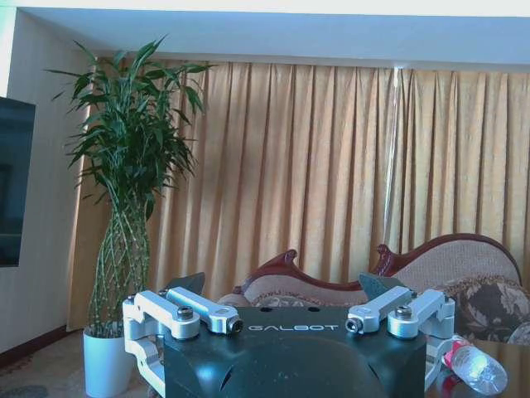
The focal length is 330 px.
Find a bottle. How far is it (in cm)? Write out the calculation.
Location: (479, 371)
Edge pixels: (466, 383), (485, 353)
Size in pixels = sqrt((485 - 466)**2 + (383 - 353)**2) = 36 px
True size ~ 6.1 cm
Depth = focal length * true size / size in pixels = 330 * 6.1 / 36 = 55.9 cm
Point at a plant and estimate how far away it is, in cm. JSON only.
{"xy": [131, 145], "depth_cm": 189.6}
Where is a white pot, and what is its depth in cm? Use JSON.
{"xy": [109, 365], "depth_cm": 184.0}
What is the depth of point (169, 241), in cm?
265.6
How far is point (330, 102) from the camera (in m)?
2.620
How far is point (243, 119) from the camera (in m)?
2.681
